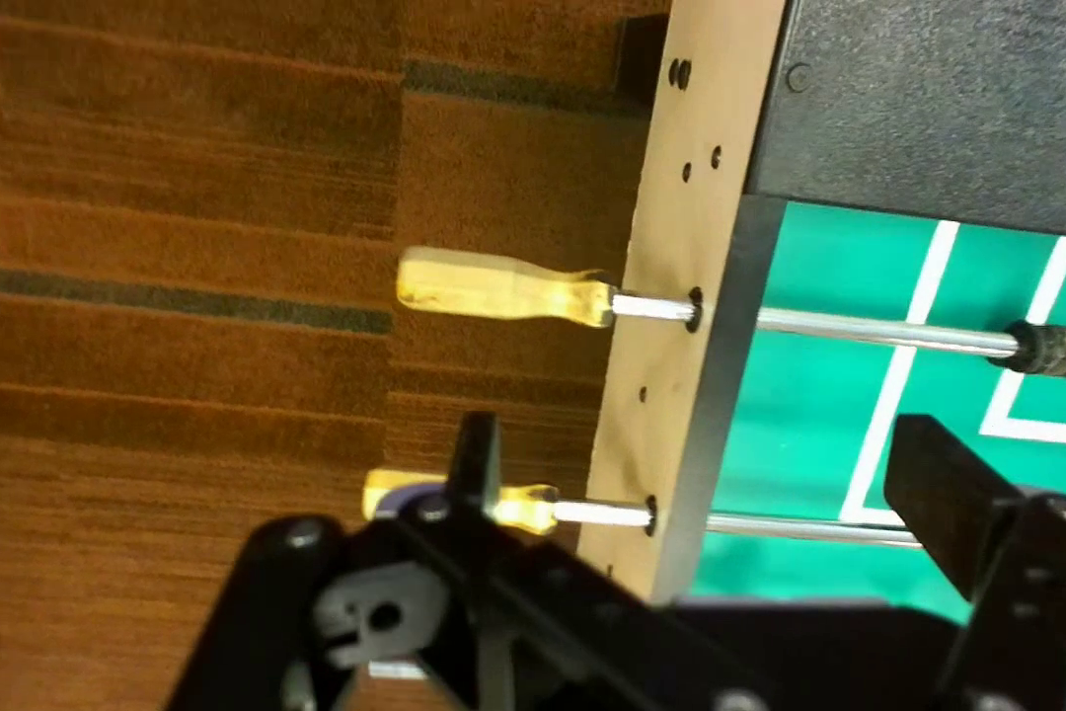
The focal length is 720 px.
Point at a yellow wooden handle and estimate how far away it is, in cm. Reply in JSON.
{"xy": [451, 282], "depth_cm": 40.7}
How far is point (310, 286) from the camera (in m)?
1.36
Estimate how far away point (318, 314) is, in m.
1.39
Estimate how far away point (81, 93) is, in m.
1.22
